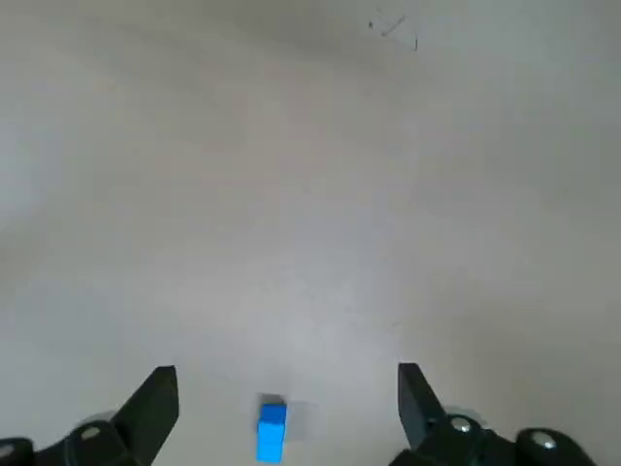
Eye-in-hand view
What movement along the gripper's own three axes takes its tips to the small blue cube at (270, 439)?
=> From the current fingertip position, the small blue cube at (270, 439) is reached by moving 2.4 cm to the left, 11.8 cm down and 11.9 cm forward.
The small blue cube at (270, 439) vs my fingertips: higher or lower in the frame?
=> In the frame, the small blue cube at (270, 439) appears lower than the fingertips.
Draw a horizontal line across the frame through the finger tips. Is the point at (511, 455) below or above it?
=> The point at (511, 455) appears below the finger tips in the frame.
